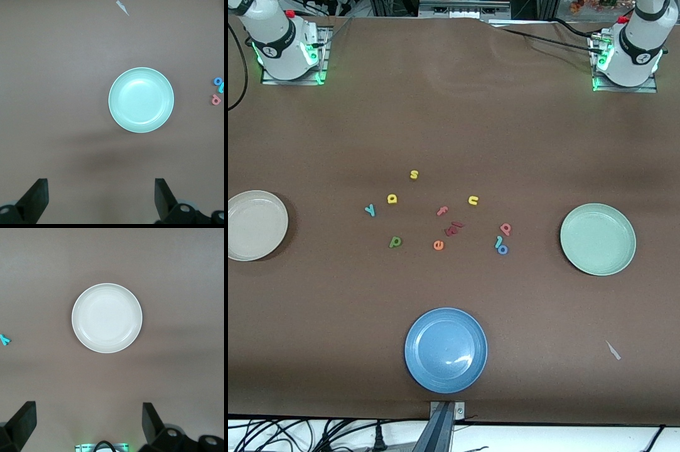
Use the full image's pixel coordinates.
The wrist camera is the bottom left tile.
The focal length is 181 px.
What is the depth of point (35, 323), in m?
0.534
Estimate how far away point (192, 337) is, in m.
0.549
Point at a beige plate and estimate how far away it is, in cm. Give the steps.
Position in the image: (107, 318)
Edges: (71, 318), (142, 318)
Apparent size = 142 - 71 = 71 px
Actual size ~ 20.0 cm
Depth = focal length * actual size / apparent size = 181 * 20.0 / 71 = 51.0 cm
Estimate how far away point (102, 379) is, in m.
0.586
